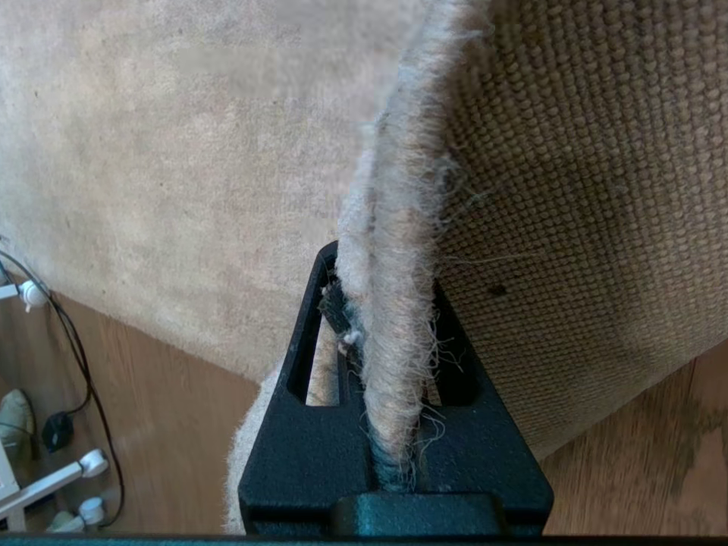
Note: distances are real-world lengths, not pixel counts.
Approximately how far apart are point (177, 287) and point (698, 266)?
0.528 metres

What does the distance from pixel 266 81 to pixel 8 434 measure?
50.25 inches

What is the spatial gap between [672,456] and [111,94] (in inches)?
25.25

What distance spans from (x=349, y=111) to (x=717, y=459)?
0.322 metres

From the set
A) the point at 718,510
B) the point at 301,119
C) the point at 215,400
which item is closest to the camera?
the point at 718,510

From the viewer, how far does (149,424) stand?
2.422 ft

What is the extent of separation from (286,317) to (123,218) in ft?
1.014

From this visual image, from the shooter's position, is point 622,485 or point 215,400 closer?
point 622,485

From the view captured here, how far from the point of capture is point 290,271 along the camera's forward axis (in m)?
0.445

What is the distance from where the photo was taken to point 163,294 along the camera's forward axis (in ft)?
1.960

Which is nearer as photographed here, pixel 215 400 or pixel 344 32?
pixel 344 32

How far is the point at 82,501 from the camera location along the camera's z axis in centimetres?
103.8

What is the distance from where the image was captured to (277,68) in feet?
1.297

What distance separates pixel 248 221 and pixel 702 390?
37.0 cm

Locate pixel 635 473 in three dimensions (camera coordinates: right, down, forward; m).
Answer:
(0.176, 0.130, 0.324)

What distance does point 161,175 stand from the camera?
53.7 cm

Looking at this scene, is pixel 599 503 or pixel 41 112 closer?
pixel 599 503

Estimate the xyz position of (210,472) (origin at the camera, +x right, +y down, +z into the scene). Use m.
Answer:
(-0.210, 0.273, 0.647)

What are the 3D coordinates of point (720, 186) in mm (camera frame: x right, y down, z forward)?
(102, -25, 147)

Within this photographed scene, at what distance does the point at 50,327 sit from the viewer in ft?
3.047

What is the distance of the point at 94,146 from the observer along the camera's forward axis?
62.0 cm

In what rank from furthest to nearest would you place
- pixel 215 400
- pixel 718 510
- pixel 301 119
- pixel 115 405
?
1. pixel 115 405
2. pixel 215 400
3. pixel 301 119
4. pixel 718 510

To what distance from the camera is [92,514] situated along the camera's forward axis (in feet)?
3.136
